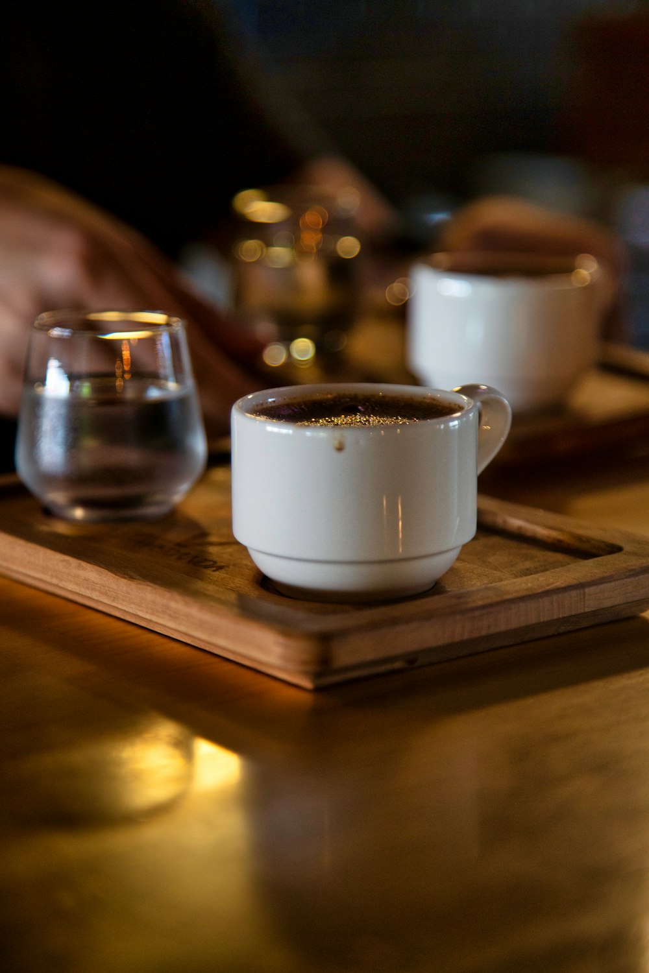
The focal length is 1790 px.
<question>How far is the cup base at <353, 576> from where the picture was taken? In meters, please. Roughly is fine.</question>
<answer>~0.53 meters</answer>
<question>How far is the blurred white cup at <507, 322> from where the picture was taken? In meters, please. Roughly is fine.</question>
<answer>~0.79 meters</answer>
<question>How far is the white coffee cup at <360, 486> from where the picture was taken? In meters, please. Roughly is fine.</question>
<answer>~0.53 meters</answer>
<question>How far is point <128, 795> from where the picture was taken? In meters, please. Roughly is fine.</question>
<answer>~0.47 meters</answer>
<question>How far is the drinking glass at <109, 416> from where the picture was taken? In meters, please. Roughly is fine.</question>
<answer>~0.62 meters</answer>
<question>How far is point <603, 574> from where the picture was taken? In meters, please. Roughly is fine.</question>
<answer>~0.55 meters</answer>
